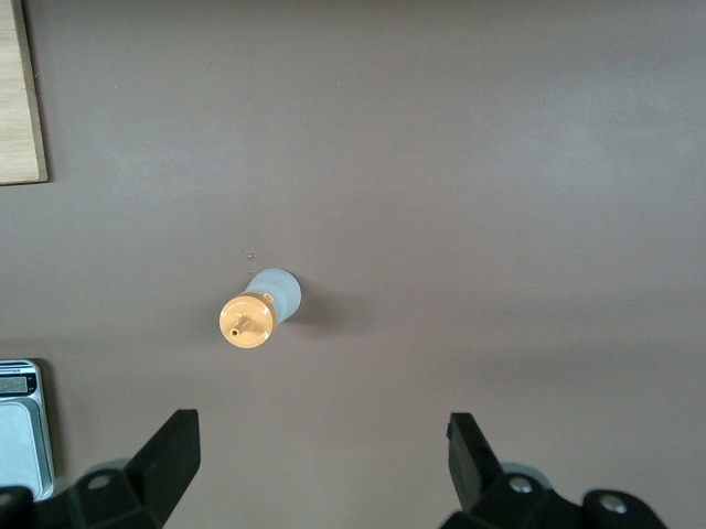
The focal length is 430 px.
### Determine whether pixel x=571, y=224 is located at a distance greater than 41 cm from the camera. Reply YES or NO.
YES

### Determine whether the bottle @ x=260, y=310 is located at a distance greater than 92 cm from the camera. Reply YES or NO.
NO

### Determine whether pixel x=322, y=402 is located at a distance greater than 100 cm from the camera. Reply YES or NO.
NO

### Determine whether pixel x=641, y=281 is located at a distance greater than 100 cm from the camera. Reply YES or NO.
NO

